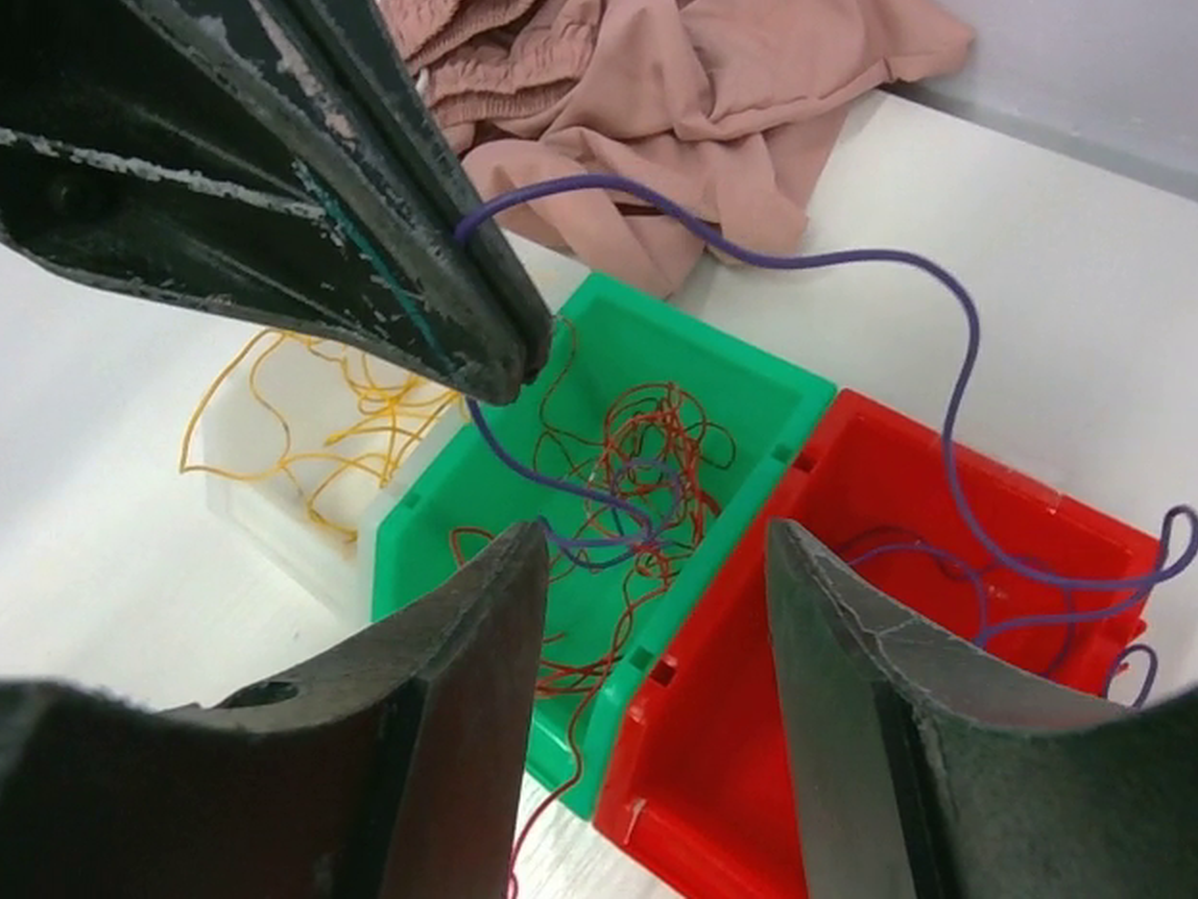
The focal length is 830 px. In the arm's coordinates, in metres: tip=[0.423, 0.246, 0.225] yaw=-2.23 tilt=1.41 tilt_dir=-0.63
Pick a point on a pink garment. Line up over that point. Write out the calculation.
Pink garment: pixel (672, 81)
Spot straight below the gripper: (746, 739)
Error right in the picture ≈ -0.017 m
Error up in the picture ≈ 0.309 m
Picture right, in the arm's axes = (cos(yaw), sin(yaw)) = (cos(-2.23), sin(-2.23)) = (-0.612, -0.790)
Picture up, in the arm's axes = (-sin(yaw), cos(yaw)) = (0.790, -0.612)
Move = error right * picture right + error up * picture up = -0.017 * (-0.612, -0.790) + 0.309 * (0.790, -0.612) = (0.255, -0.176) m
Target = tip + move = (0.423, 0.246) + (0.255, -0.176) = (0.678, 0.070) m
Distance to move = sqrt(0.255^2 + (-0.176)^2) = 0.310 m
Lined up to begin with (within 0.02 m)? 0.310 >= 0.02, so no
